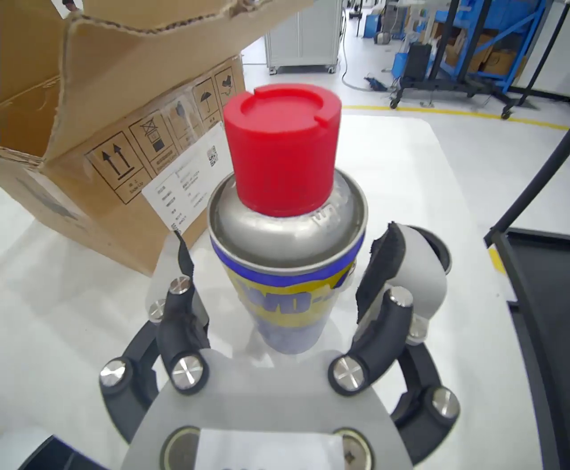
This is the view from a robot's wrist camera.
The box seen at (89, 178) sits 145mm from the camera.
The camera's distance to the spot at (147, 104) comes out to 162mm.
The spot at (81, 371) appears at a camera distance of 185mm.
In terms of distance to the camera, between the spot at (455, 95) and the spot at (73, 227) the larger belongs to the spot at (455, 95).
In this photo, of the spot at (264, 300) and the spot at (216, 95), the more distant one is the spot at (216, 95).
